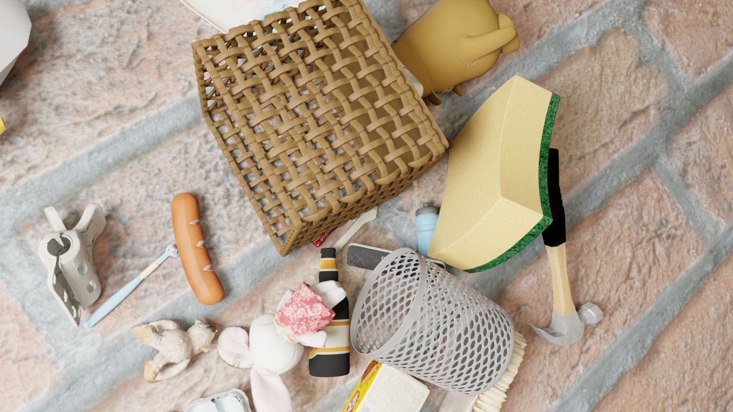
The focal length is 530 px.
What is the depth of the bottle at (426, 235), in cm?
83.7
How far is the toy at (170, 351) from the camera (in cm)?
70.9
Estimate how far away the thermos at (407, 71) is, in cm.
80.1
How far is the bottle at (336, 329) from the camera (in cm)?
76.6
